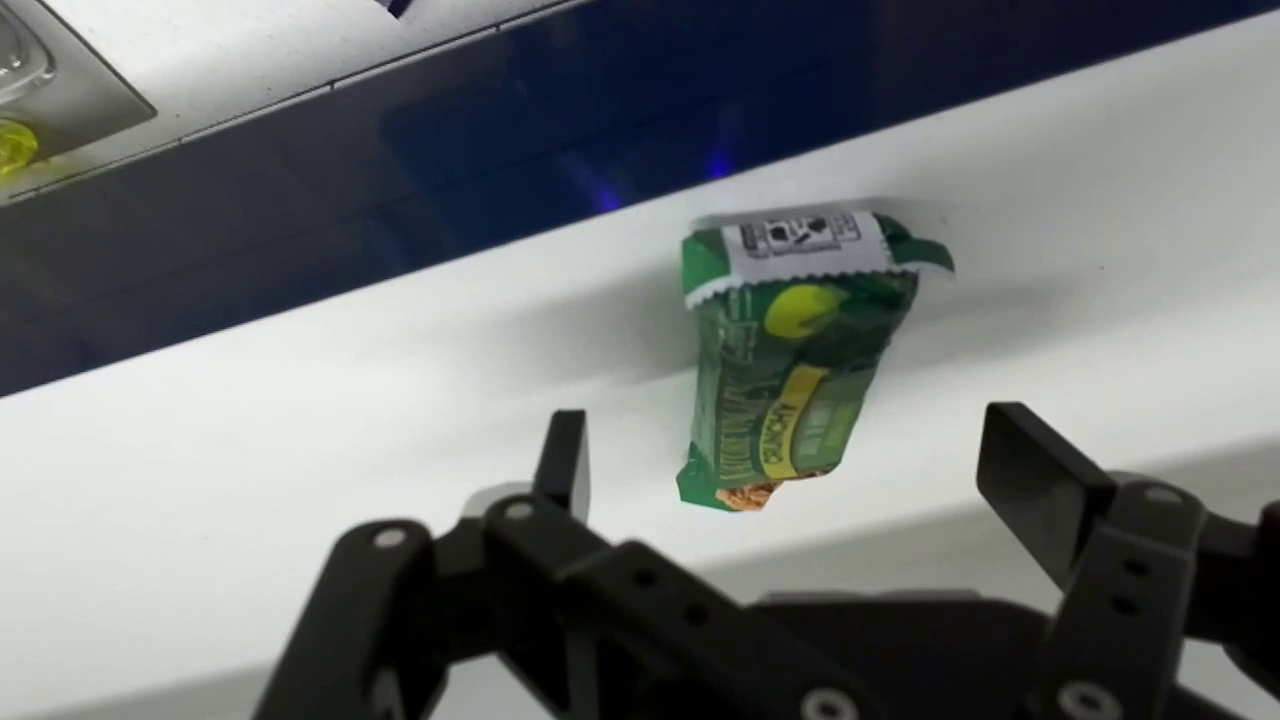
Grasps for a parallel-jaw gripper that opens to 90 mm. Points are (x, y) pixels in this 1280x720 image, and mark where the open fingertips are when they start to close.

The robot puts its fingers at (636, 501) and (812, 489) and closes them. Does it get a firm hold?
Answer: No

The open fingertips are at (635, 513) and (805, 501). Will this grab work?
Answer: No

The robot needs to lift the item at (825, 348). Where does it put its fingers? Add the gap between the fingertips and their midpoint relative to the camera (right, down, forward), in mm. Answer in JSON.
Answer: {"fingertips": [[652, 399], [881, 382]], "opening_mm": 63, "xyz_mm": [33, 10, 194]}

